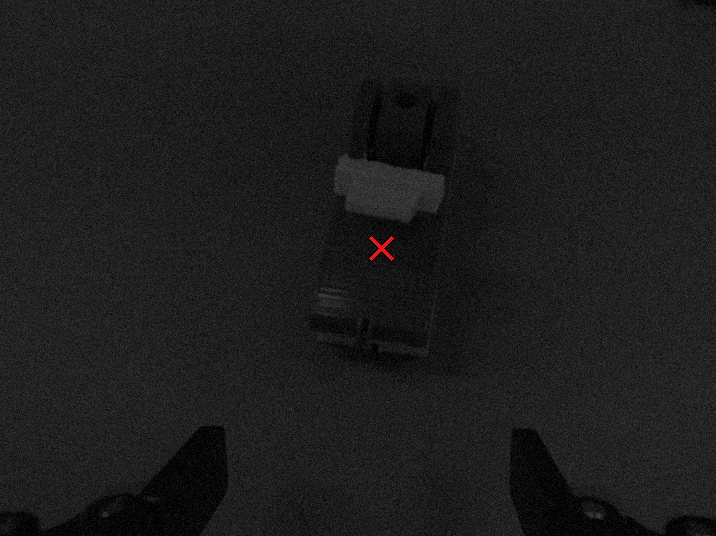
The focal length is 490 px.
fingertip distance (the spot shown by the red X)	7.4 cm
